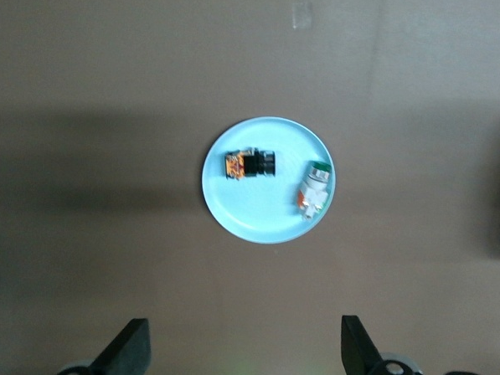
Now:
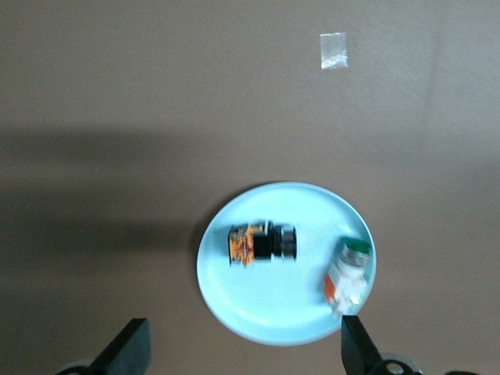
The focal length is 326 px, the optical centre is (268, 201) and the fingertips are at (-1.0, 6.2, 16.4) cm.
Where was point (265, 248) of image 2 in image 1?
[252, 166]
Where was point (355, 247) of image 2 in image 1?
[319, 167]
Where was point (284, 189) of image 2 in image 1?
[266, 123]
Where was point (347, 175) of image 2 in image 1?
[314, 112]
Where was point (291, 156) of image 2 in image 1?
[271, 98]
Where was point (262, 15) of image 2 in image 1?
out of view
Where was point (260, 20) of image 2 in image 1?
out of view
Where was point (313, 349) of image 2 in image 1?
[289, 249]
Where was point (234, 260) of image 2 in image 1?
[230, 175]
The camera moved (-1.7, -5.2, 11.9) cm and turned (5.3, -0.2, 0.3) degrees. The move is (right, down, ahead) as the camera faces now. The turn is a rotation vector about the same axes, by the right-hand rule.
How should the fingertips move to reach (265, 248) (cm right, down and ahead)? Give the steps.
In image 1: (252, 166)
Lens distortion: small
Corrected for the turn = (252, 166) rotated by (-5.3, 0.2, -0.3) degrees = (253, 196)
Parallax in y = 196 − 248 = -52 px
Pixels from centre = 196 − 201 = -5 px
Depth = (focal length × move down − pixels from centre × move ahead) / parallax = (326 × (-5.2) − (-5) × 11.9) / (-52) = (-1695.2 − (-59.5)) / (-52) = -1635.7 / (-52) = 31.5 cm
Right of the camera = (x − centre x) × depth / focal length = (265 − 268) × 31.5 / 326 = -0.3 cm
Down from the camera = (y − centre y) × depth / focal length = (248 − 201) × 31.5 / 326 = 4.5 cm
Offset = (right, down, depth) − fingertips = (-0.3, 4.5, 31.5) − (-1.0, 6.2, 16.4) = (0.7, -1.7, 15.1) cm
Would closing now pinch that exact spot? no
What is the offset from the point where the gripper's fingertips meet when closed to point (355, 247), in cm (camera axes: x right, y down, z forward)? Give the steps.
In image 1: (319, 167)
Lens distortion: small
Corrected for the turn = (319, 167) rotated by (-5.3, 0.2, -0.3) degrees = (320, 197)
Parallax in y = 197 − 247 = -50 px
Pixels from centre = 197 − 201 = -4 px
Depth = (focal length × move down − pixels from centre × move ahead) / parallax = (326 × (-5.2) − (-4) × 11.9) / (-50) = (-1695.2 − (-47.6)) / (-50) = -1647.6 / (-50) = 33.0 cm
Right of the camera = (x − centre x) × depth / focal length = (355 − 268) × 33.0 / 326 = 8.8 cm
Down from the camera = (y − centre y) × depth / focal length = (247 − 201) × 33.0 / 326 = 4.7 cm
Offset = (right, down, depth) − fingertips = (8.8, 4.7, 33.0) − (-1.0, 6.2, 16.4) = (9.8, -1.5, 16.6) cm
Would closing now pinch that exact spot? no
